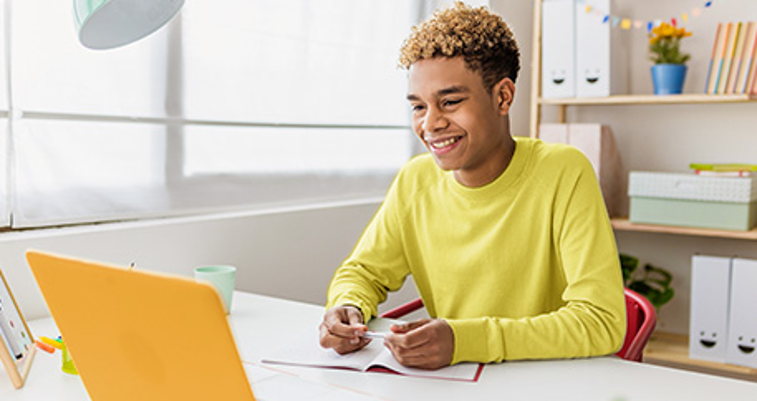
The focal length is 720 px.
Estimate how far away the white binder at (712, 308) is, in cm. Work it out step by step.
Edge pixels: (711, 256), (707, 361)
Physical span across the view ≈ 37.8 cm
Span in pixels = √((711 - 707)² + (361 - 256)²) = 105 px
Depth = focal length · physical span / span in pixels = 720 · 37.8 / 105 = 259.2 cm
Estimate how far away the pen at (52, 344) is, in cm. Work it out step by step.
Edge pixels: (37, 344), (63, 344)
Physical span across the view ≈ 4.1 cm
Span in pixels = 63 - 37 = 26 px
Depth = focal length · physical span / span in pixels = 720 · 4.1 / 26 = 113.5 cm
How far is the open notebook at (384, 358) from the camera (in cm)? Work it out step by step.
Edge pixels: (272, 353), (482, 372)
Physical span across the view ≈ 33.0 cm
Span in pixels = √((482 - 272)² + (372 - 353)²) = 211 px
Depth = focal length · physical span / span in pixels = 720 · 33.0 / 211 = 112.6 cm
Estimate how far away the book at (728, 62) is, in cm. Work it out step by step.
Edge pixels: (734, 23), (721, 94)
Physical span across the view ≈ 25.7 cm
Span in pixels = √((734 - 721)² + (94 - 23)²) = 72 px
Depth = focal length · physical span / span in pixels = 720 · 25.7 / 72 = 257.0 cm
